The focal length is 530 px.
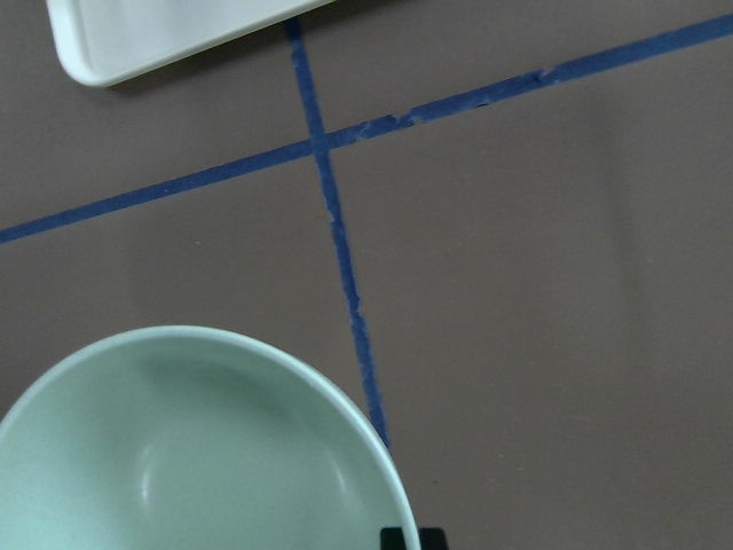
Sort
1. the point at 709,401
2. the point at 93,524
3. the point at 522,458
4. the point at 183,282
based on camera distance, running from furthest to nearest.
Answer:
the point at 183,282, the point at 522,458, the point at 709,401, the point at 93,524

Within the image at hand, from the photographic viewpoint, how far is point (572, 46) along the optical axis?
27.8 cm

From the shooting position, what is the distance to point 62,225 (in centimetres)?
38.9

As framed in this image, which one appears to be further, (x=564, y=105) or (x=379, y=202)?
(x=379, y=202)

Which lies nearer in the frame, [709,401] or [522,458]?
[709,401]

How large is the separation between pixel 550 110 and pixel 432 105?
2.53 inches

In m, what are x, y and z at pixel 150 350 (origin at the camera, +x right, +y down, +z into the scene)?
(-0.074, 0.026, 0.181)

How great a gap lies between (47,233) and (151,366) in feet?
0.90

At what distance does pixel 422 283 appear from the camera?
1.023 feet

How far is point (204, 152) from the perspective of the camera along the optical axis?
1.143 ft

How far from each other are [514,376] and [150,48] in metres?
0.31

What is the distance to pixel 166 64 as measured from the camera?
34.6cm

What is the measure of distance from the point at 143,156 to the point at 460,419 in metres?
0.27

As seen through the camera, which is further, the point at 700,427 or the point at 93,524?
the point at 700,427

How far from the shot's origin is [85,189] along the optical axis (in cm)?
38.0

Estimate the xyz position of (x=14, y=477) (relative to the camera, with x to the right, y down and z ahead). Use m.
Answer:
(-0.117, 0.067, 0.174)

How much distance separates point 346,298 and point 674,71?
21.3cm

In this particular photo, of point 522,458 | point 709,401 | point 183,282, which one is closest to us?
point 709,401

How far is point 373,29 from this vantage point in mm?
308

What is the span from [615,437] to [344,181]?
0.21 m

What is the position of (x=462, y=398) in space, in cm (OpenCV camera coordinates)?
(5.5, 7.3, 31.0)

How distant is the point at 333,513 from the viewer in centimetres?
18.6

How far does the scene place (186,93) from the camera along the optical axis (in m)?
0.35
